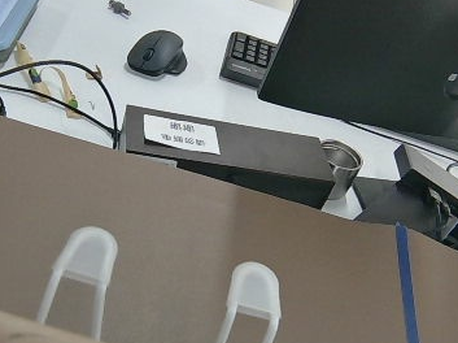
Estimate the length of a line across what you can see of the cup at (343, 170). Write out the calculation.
Actual size ~ 6.3 cm
Opposite edges: (340, 141), (346, 192)
Size in the image = sqrt((346 - 340)**2 + (192 - 141)**2) = 51 px
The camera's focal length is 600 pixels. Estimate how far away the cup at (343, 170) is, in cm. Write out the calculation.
Distance = focal length * actual size / size in the image = 600 * 6.3 / 51 = 74.1 cm
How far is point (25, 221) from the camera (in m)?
0.435
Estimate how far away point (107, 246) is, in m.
0.222
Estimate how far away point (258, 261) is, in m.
0.468
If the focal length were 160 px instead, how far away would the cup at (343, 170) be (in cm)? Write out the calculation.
Distance = focal length * actual size / size in the image = 160 * 6.3 / 51 = 19.8 cm
